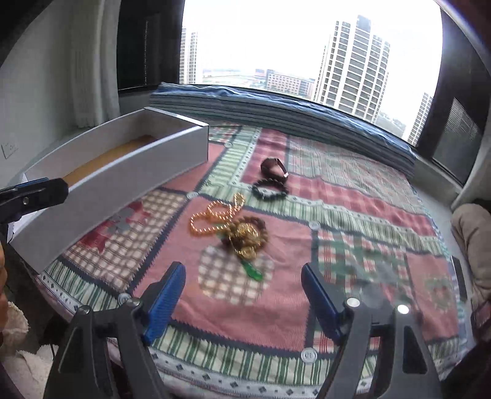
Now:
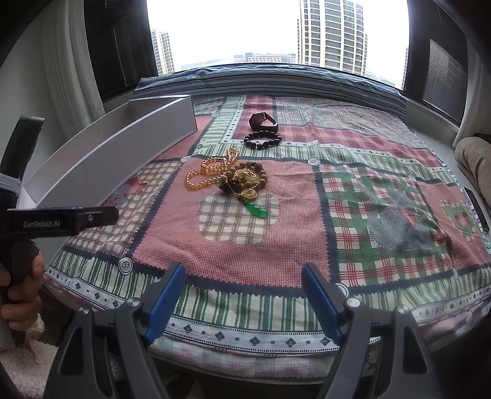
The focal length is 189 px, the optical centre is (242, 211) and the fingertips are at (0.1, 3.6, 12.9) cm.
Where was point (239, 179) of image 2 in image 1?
[241, 236]
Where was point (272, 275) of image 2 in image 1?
[256, 335]
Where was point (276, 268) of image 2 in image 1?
[260, 330]
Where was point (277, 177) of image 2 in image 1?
[277, 239]
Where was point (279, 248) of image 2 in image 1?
[266, 312]
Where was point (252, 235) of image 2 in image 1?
[245, 297]
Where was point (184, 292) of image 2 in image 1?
[179, 335]
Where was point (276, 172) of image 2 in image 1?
[277, 233]
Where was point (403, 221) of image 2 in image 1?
[381, 297]
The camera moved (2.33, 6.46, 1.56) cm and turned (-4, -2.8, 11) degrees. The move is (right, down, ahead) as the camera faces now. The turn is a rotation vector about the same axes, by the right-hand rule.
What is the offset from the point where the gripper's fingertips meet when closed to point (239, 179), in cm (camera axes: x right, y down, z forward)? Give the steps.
In image 1: (241, 236)
Lens distortion: small
Without the rotation = (241, 236) rotated by (4, 2.8, -11) degrees = (254, 222)
Shift in y = 222 - 179 = 43 px
Pixels from centre = 222 - 211 = 11 px
Depth = (focal length * move down - pixels from centre * move ahead) / shift = (189 * 6.46 - 11 * 1.56) / 43 = (1220.94 - 17.16) / 43 = 1203.78 / 43 = 28.0 cm
Right of the camera = (x - centre x) * depth / focal length = (239 - 242) * 28.0 / 189 = -0.4 cm
Down from the camera = (y - centre y) * depth / focal length = (179 - 211) * 28.0 / 189 = -4.7 cm
From the fingertips = (right, down, depth) - fingertips = (-0.4, -4.7, 28.0) - (0.1, 3.6, 12.9) = (-0.5, -8.3, 15.1) cm
Would the fingertips close on that exact spot? no
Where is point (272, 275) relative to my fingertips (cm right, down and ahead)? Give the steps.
In image 1: (256, 335)
Lens distortion: too large to triangulate
Estimated depth ~ 19.0 cm
Right of the camera ~ 3.1 cm
Down from the camera ~ 6.7 cm
From the fingertips = (right, down, depth) - fingertips = (3.1, 6.7, 19.0) - (0.1, 3.6, 12.9) = (3.0, 3.1, 6.1) cm
Would the fingertips close on that exact spot? no
